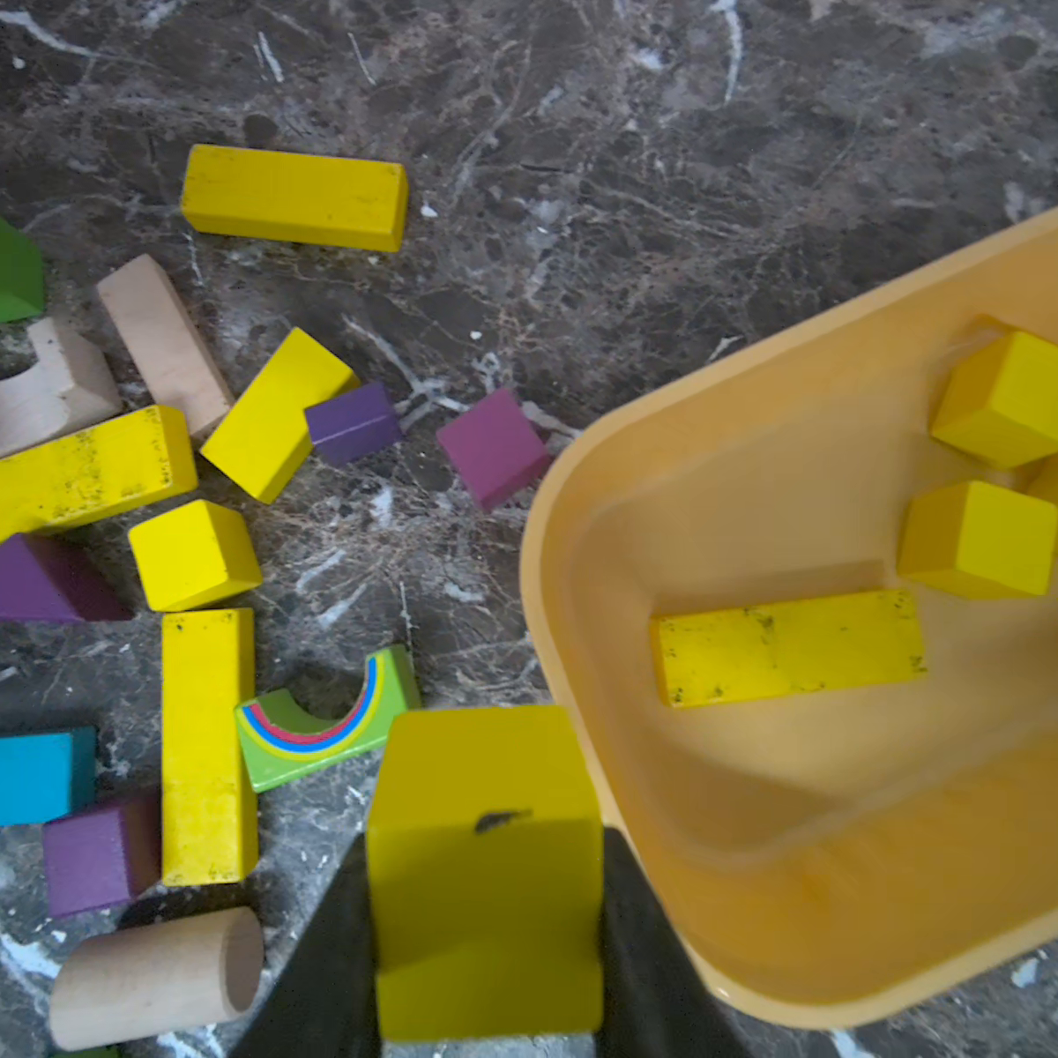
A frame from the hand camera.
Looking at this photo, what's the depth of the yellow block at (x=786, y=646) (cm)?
20.8 cm.

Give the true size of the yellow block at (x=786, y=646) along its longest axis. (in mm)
92 mm.

